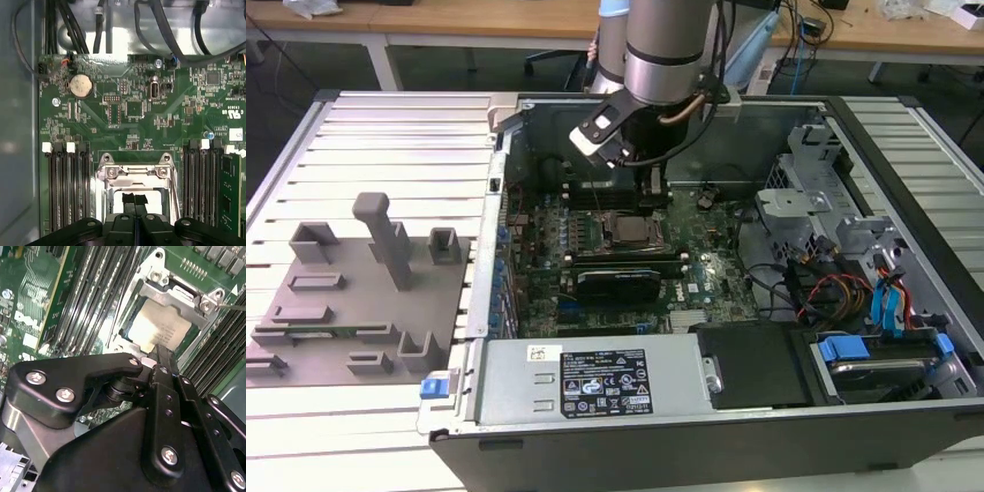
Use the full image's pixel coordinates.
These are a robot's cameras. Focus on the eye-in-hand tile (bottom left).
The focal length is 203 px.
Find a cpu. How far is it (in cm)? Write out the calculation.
Position in the image: (157, 326)
Endpoints: (136, 315), (180, 342)
Apparent size = √((180 − 136)² + (342 − 315)²) = 52 px
True size ≈ 4.3 cm
Distance = focal length × true size / apparent size = 203 × 4.3 / 52 = 16.8 cm
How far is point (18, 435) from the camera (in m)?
0.070
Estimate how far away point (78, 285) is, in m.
0.159
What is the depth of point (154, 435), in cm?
6.7
